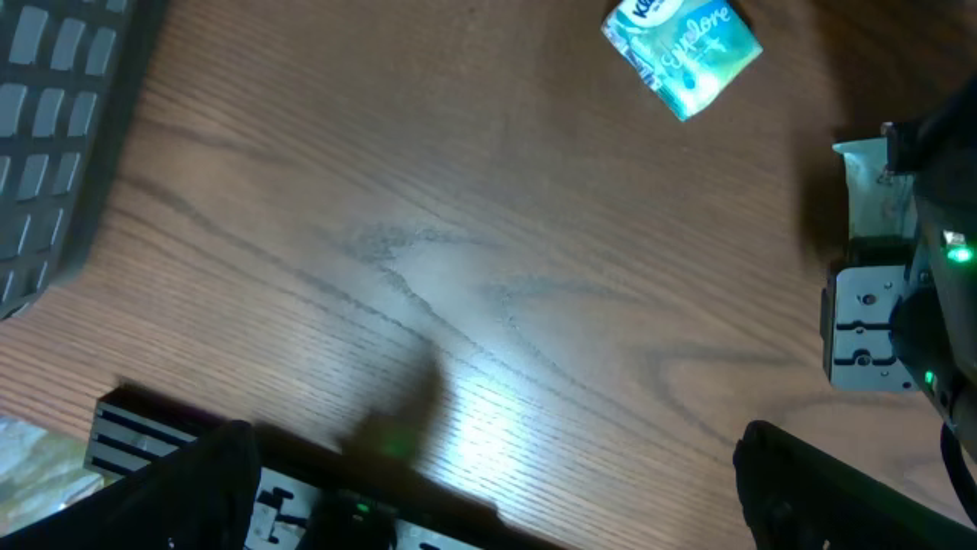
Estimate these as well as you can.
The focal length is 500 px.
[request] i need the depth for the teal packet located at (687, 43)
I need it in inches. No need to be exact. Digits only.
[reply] 11
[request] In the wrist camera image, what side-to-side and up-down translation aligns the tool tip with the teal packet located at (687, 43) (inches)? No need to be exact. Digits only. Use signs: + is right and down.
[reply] (4, -3)
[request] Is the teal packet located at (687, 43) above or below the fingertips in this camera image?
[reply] above
